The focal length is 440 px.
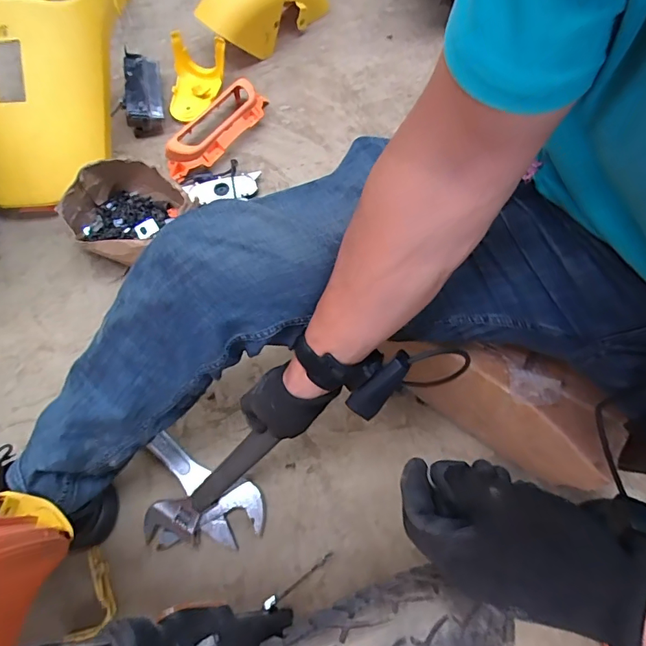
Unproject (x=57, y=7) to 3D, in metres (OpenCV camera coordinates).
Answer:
(-0.475, -0.564, 0.714)

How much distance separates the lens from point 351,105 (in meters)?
0.903

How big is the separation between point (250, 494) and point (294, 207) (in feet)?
1.349

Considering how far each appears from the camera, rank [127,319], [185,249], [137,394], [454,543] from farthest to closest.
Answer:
1. [137,394]
2. [127,319]
3. [185,249]
4. [454,543]

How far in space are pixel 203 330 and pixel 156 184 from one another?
1.655 ft

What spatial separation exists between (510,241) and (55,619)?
27.02 inches

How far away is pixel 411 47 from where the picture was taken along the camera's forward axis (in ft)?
3.197

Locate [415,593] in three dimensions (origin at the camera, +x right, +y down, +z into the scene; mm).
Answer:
(59, 176, 306)

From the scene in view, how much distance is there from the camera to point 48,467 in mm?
471

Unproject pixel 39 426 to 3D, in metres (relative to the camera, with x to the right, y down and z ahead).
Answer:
(-0.339, 0.122, 0.509)

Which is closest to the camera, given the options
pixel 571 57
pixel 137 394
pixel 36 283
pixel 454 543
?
pixel 571 57

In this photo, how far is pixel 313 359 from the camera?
38.8cm

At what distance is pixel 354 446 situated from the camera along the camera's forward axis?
0.666 metres

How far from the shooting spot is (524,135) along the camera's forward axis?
253 millimetres

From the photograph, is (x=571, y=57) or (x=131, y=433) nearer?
(x=571, y=57)

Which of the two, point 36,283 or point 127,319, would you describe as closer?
point 127,319

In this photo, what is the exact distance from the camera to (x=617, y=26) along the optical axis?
194 millimetres

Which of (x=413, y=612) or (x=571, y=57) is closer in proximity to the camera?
(x=571, y=57)

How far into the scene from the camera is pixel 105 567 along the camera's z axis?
574 millimetres

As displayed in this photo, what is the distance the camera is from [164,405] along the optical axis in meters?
0.460

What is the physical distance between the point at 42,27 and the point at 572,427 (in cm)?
101.3

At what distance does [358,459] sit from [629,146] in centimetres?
52.6

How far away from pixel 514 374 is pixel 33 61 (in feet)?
3.117
